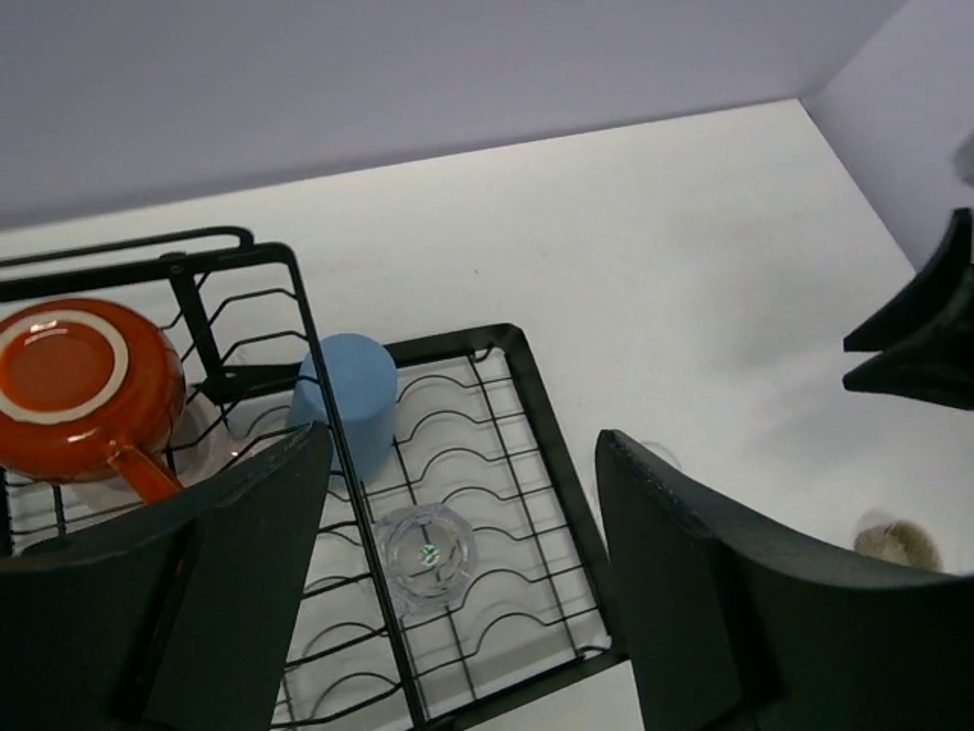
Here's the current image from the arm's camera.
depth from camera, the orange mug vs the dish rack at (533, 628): closer
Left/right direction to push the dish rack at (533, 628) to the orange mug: left.
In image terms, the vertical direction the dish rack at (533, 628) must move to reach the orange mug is up.
